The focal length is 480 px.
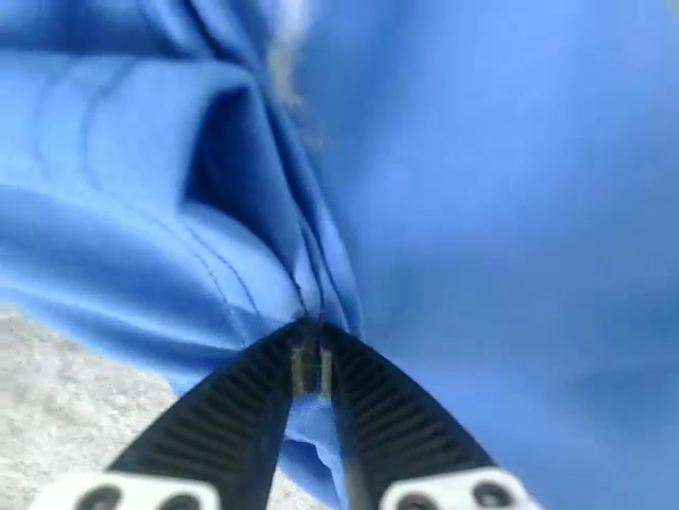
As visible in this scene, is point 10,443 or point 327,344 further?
point 10,443

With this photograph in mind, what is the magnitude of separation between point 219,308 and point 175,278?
0.044ft

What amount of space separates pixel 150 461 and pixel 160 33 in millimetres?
80

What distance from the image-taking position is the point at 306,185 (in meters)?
0.115

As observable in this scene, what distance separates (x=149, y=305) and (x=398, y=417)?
0.072 m

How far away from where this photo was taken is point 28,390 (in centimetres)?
15.9

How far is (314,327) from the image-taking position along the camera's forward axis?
12.7cm

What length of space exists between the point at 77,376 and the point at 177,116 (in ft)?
0.328

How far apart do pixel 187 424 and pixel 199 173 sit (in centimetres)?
5.5

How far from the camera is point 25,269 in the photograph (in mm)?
118

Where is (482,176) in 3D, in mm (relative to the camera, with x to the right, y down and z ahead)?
(32, -19, 115)

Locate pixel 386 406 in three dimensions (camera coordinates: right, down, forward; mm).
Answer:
(7, 31, 97)

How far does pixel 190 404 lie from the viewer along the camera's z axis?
0.094 m

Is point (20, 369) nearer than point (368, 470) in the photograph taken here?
No

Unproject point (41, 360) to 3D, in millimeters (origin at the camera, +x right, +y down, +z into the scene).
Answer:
(-96, 33, 149)

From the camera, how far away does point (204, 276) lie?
122 millimetres

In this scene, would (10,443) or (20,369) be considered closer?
(20,369)

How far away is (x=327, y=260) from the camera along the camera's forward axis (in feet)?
0.409

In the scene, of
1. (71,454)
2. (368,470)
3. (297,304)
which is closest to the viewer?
(368,470)

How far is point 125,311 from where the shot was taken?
12.6 centimetres

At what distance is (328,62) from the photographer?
0.334 ft

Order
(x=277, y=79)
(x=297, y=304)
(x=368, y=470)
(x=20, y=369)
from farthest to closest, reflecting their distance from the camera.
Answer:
(x=20, y=369), (x=297, y=304), (x=277, y=79), (x=368, y=470)

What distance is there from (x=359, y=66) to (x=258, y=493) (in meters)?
0.088
